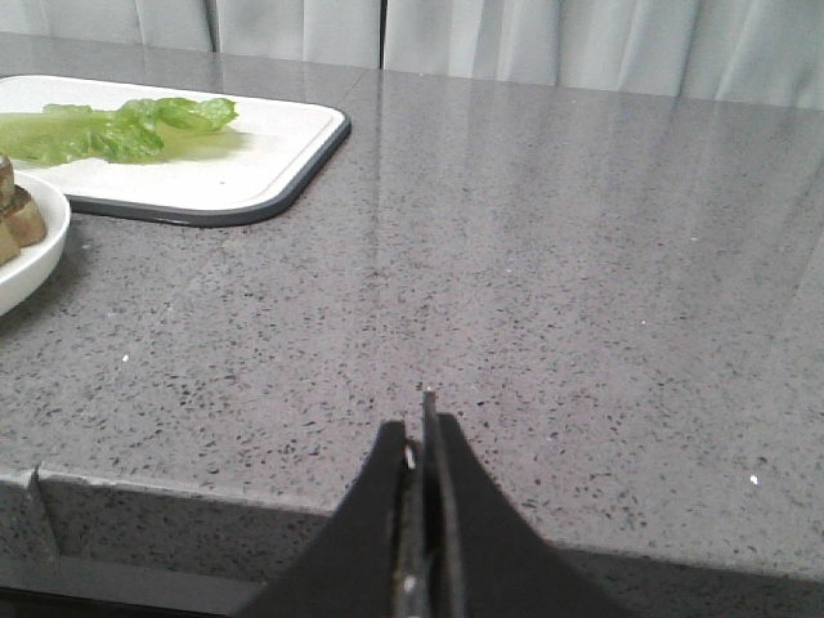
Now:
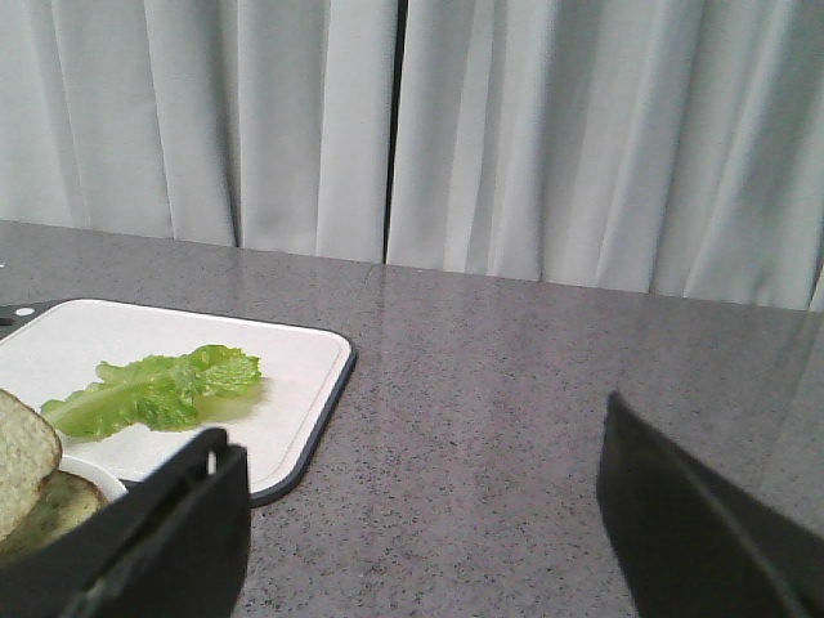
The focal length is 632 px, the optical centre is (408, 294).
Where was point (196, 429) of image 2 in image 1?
[162, 164]
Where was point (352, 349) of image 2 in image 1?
[345, 118]
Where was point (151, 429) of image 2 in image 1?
[109, 162]
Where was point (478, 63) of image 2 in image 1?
out of view
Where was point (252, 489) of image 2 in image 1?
[230, 207]
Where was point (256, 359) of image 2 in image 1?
[233, 104]
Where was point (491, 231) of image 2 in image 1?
[502, 26]
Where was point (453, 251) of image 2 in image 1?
[459, 56]
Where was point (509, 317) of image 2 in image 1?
[523, 108]
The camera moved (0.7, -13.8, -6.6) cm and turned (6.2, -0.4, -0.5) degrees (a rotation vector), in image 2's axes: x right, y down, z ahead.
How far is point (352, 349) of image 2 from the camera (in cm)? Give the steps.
In image 1: (345, 118)
Lens distortion: small
With the camera's turn undone = (345, 118) rotated by (-6.2, 0.4, 0.5) degrees = (352, 189)
Shift in y = 189 - 349 = -160 px
Pixels from centre = 189 - 294 = -105 px
Depth = (focal length · move down - pixels from centre · move ahead) / shift = (632 · (-13.8) - (-105) · (-6.6)) / (-160) = (-8721.6 - 693) / (-160) = -9414.6 / (-160) = 58.8 cm
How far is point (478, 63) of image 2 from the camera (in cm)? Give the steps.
In image 1: out of view, so can't triangulate
Depth ≈ 71.7 cm
